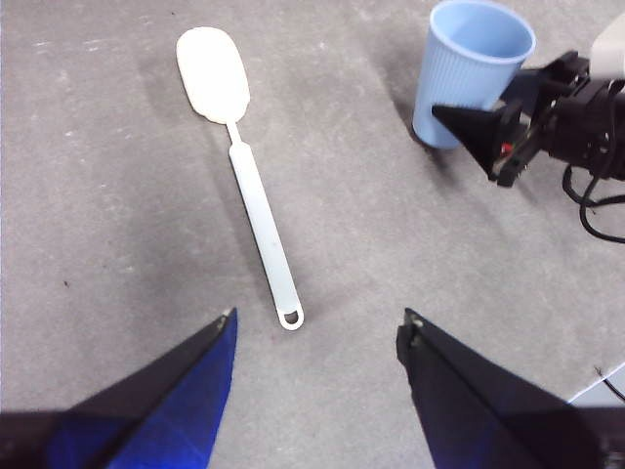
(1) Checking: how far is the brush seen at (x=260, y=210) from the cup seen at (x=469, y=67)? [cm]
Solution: approx 19.9 centimetres
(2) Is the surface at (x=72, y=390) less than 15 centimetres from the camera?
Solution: No
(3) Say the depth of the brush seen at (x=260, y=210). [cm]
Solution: 36.8 centimetres.
